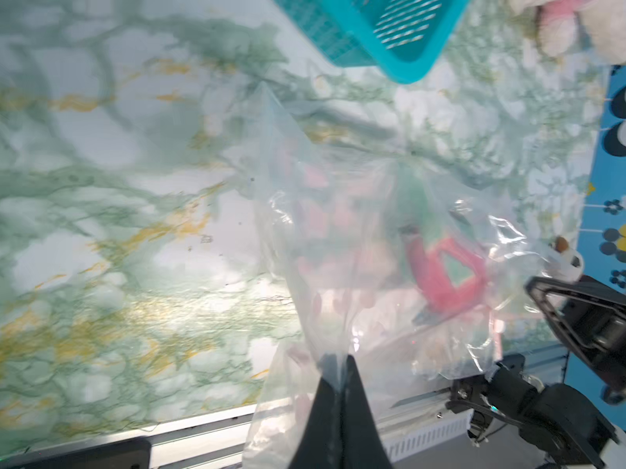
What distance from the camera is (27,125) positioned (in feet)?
0.633

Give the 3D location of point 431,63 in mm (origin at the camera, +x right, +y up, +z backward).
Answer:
(94, 126, -193)

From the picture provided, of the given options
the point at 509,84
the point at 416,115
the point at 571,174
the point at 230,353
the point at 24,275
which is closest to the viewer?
the point at 24,275

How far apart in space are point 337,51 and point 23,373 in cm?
34.1

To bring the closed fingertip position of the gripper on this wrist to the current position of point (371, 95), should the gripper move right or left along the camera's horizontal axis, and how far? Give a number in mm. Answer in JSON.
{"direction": "right", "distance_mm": 59}

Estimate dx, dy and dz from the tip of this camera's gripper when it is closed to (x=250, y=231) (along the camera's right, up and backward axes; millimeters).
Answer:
(-68, 49, -164)

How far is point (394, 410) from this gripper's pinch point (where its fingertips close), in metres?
0.360

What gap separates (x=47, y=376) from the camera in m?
0.223

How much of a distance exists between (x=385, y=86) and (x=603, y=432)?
1.683 feet

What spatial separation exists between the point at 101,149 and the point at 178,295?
12.4 centimetres

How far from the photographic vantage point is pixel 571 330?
228mm

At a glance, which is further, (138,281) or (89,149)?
(138,281)

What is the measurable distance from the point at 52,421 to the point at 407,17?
1.426 feet

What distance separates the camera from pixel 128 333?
0.238 metres

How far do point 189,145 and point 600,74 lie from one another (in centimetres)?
80.1

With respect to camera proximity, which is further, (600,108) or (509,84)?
(600,108)

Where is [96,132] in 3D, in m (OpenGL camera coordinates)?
(-0.160, 0.072, -0.207)

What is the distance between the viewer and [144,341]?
0.243m

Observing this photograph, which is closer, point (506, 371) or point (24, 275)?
point (24, 275)

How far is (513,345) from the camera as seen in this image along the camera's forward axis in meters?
0.494

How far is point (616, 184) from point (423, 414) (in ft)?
2.095

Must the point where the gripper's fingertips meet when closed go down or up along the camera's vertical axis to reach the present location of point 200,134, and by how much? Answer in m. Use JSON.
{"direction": "up", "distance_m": 0.127}

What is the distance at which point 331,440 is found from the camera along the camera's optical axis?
0.063m

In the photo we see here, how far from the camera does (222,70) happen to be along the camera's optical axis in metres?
0.230

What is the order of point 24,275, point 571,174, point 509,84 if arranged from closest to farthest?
1. point 24,275
2. point 509,84
3. point 571,174

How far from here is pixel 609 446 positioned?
31.9cm

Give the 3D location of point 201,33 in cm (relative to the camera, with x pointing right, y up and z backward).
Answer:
(-9.2, 15.8, -21.9)
